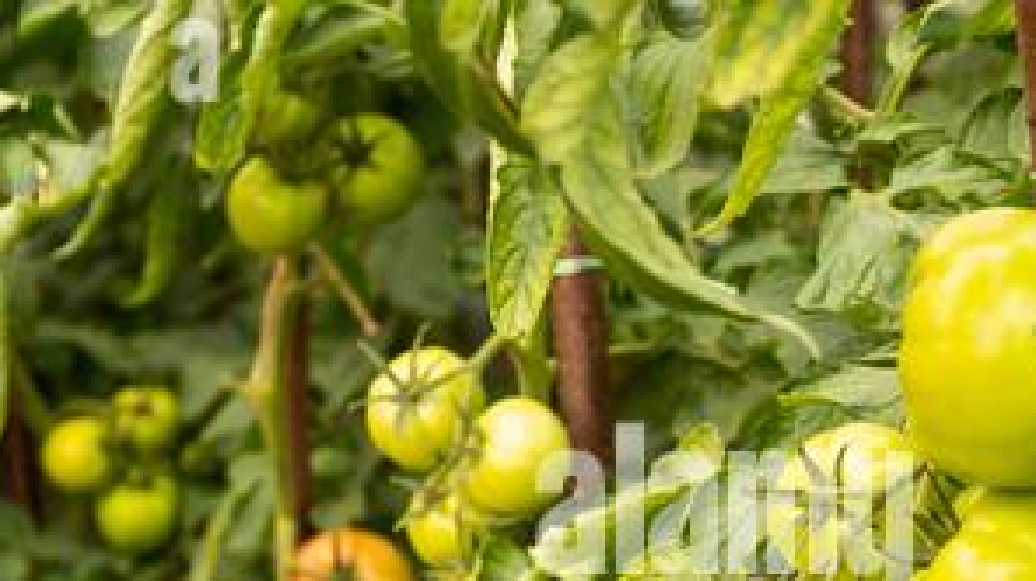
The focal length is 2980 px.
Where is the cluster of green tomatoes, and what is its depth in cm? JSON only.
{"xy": [967, 523], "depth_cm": 82.3}
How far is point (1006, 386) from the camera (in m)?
0.78
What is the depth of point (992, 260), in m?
0.79
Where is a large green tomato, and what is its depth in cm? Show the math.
Location: (999, 348)
Endpoints: (992, 484), (1009, 208)
Size in pixels = √((1009 − 992)² + (484 − 208)²) = 277 px
Actual size ≈ 7.3 cm
Distance = focal length × actual size ÷ size in pixels = 2980 × 7.3 ÷ 277 = 78.5 cm
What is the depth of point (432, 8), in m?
0.74
